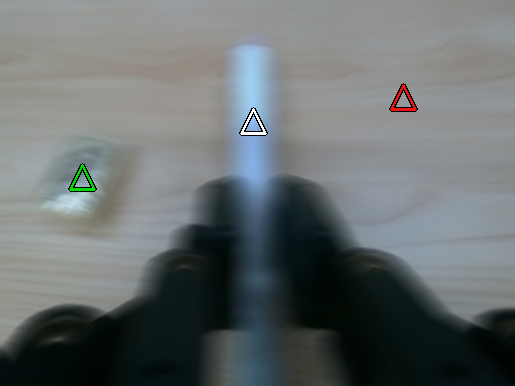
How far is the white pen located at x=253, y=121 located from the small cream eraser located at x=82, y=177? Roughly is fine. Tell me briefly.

Around 6 centimeters, point to point.

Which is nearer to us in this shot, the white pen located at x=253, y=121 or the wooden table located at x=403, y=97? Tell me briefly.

Closer: the white pen

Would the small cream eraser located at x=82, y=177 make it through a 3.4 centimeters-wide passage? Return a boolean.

True

